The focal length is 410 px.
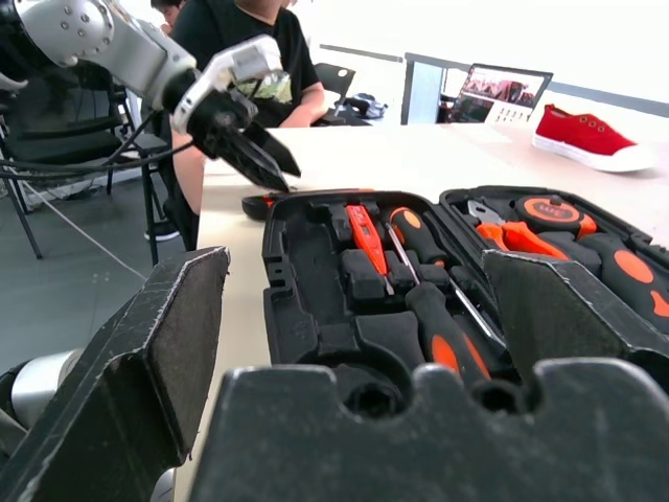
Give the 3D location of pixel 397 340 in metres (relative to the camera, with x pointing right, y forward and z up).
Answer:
(0.036, 0.218, -0.048)

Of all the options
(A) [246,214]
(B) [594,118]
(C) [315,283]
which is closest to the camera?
(C) [315,283]

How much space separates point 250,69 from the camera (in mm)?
344

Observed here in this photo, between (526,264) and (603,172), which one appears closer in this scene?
(526,264)

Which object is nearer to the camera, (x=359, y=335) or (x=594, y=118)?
(x=359, y=335)

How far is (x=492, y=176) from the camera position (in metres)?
0.55

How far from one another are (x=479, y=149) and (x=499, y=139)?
8.2cm

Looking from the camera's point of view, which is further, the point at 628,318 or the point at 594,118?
the point at 594,118

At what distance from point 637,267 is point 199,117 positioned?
1.169 feet

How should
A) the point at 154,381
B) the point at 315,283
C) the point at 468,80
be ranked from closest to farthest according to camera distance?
the point at 154,381
the point at 315,283
the point at 468,80

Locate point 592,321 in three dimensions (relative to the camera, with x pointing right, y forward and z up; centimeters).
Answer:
(4.1, 6.3, -1.1)

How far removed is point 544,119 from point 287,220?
0.46 meters

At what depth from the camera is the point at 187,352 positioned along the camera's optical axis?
0.07 metres

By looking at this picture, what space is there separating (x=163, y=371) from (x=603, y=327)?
67mm

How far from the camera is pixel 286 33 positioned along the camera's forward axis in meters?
1.07

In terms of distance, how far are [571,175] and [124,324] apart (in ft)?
2.08

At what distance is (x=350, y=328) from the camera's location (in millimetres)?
233

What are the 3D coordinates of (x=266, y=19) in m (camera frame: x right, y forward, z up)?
(-0.152, 0.963, 0.549)

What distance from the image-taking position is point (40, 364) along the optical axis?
1.152 feet

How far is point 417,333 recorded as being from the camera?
22.4 centimetres

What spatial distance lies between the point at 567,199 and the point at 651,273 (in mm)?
131

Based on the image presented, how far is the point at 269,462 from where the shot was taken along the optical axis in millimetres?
40

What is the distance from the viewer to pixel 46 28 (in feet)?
0.98
